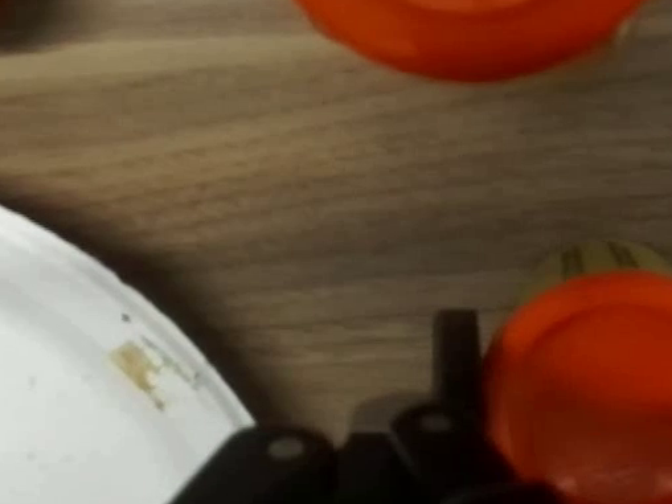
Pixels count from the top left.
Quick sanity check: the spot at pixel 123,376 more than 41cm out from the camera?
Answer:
no
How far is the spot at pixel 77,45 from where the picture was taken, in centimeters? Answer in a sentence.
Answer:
In camera coordinates, the spot at pixel 77,45 has a depth of 21.1cm.
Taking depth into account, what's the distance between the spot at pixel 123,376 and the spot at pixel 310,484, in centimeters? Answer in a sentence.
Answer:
Taking depth into account, the spot at pixel 123,376 and the spot at pixel 310,484 are 10.5cm apart.
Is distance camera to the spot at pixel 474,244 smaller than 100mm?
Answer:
no
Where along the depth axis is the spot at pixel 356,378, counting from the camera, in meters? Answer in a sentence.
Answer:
Seen from the camera, the spot at pixel 356,378 lies at a depth of 0.221m.
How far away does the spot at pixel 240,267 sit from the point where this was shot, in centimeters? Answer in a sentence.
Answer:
From the viewpoint of this photo, the spot at pixel 240,267 is 21.9cm away.
